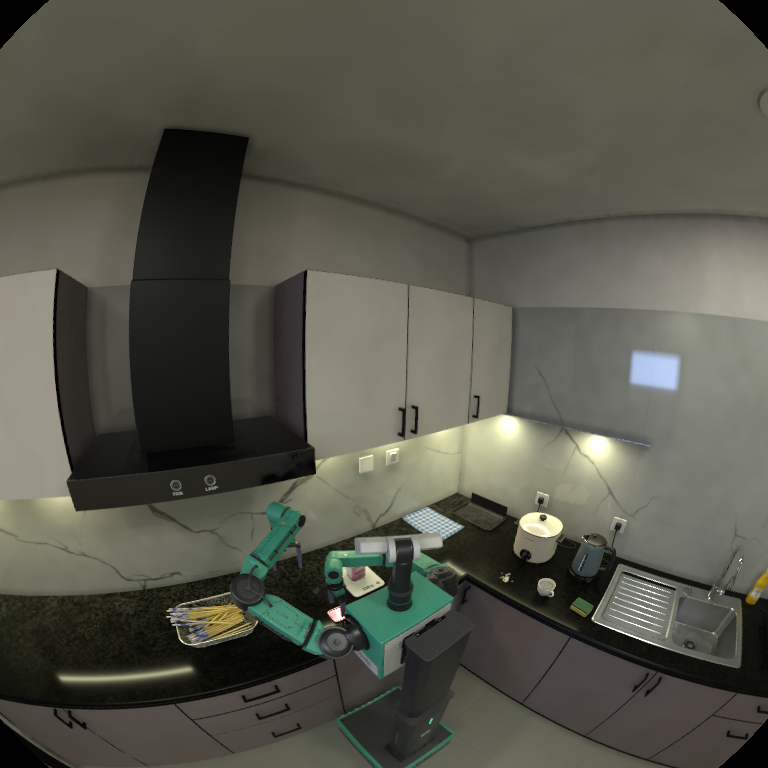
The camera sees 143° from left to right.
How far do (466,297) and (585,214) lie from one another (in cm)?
83.6

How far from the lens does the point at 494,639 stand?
3.719 ft

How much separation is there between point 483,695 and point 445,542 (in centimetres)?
109.2

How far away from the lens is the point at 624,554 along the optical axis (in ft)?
3.783

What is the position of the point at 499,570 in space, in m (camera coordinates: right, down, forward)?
(0.587, 0.948, 1.286)

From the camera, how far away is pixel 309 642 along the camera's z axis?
1.745ft

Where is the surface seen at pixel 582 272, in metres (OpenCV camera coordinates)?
(1.065, -0.598, 1.335)

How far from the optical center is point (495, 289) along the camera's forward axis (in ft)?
5.920

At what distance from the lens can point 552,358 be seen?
1.545m

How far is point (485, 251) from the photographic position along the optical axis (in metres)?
1.824

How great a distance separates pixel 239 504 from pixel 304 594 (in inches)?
19.99

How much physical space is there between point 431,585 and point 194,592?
1.113 metres

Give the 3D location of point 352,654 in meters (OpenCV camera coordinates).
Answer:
(-0.129, 1.108, 0.910)

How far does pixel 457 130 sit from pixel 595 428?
59.69 inches

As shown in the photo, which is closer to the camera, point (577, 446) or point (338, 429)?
point (338, 429)

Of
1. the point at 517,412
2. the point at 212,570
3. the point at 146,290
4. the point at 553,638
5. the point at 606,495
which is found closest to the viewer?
the point at 146,290

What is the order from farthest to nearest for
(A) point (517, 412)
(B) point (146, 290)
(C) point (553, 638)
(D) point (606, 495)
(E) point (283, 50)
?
1. (A) point (517, 412)
2. (D) point (606, 495)
3. (C) point (553, 638)
4. (B) point (146, 290)
5. (E) point (283, 50)

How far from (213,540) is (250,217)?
1436 millimetres

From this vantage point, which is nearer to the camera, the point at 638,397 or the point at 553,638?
the point at 553,638

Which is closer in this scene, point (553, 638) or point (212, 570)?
point (553, 638)

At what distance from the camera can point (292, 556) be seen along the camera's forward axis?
1394mm

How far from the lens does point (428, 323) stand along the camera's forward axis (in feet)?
4.206

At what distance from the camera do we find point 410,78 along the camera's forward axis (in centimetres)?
52.5
